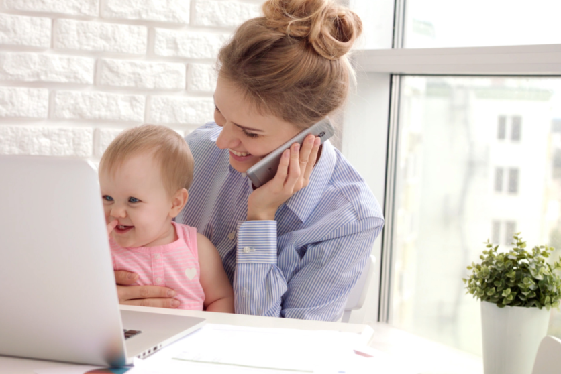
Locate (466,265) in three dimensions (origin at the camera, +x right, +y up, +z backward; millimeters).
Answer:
(612, -260, -2179)

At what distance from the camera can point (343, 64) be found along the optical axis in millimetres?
1466

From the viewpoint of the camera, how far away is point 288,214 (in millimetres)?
1479

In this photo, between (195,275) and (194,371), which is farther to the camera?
(195,275)

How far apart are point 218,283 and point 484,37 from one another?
1247 millimetres

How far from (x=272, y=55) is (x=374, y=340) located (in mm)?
1225

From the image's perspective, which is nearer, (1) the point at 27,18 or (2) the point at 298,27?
(2) the point at 298,27

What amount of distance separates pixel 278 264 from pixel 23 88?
100 cm

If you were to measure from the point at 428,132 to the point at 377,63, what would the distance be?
30 cm

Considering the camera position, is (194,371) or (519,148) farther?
(519,148)

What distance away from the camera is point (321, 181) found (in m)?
1.48

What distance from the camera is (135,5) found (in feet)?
6.64

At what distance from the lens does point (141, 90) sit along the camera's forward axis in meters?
2.06

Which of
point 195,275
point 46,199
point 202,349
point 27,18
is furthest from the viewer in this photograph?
point 27,18

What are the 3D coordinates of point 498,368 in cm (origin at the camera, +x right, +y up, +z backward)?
(59, -49, -178)

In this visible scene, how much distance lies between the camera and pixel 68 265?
69 cm

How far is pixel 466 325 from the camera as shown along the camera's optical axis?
2.17 metres

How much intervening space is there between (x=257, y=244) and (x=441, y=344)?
1137mm

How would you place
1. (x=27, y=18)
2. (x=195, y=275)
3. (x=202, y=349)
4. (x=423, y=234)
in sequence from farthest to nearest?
(x=423, y=234) → (x=27, y=18) → (x=195, y=275) → (x=202, y=349)

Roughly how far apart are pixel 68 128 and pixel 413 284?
4.21 ft

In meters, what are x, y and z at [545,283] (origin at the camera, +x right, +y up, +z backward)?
(0.70, -0.26, -1.74)

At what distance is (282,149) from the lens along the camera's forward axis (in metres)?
1.44

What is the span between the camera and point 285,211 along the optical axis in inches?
58.5
